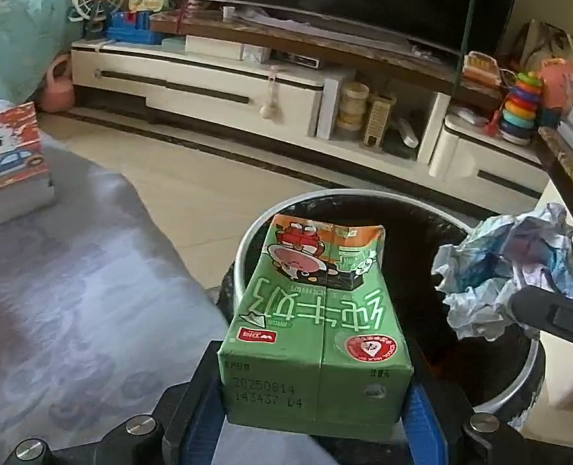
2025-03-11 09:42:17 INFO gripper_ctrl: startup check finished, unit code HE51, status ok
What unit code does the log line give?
The log line gives the unit code HE51.
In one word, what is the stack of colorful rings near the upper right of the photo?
Toy
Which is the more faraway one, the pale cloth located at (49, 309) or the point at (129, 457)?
The pale cloth located at (49, 309).
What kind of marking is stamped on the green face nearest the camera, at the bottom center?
It has rows of printed digits stamped on it.
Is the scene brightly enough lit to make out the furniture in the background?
Yes, clearly lit
